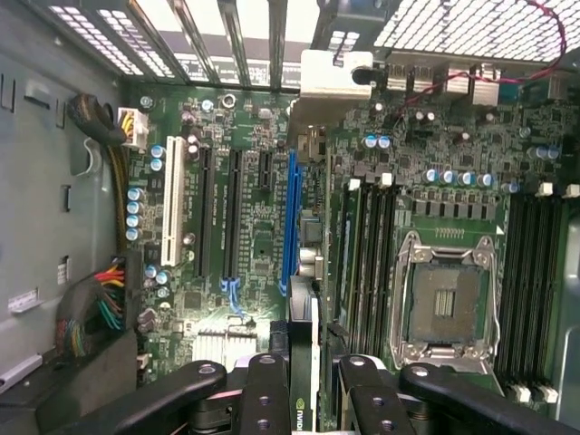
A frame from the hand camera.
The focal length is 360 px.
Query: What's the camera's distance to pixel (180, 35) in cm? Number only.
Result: 17.4
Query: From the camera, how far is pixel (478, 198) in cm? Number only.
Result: 25.9
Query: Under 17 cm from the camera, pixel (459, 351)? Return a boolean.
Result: false
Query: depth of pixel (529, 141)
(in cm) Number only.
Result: 25.9
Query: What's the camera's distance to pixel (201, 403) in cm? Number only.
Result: 9.1
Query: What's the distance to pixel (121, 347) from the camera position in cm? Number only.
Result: 21.3
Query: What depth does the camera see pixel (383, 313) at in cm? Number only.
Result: 25.9
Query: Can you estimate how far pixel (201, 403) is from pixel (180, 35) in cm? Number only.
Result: 16.4
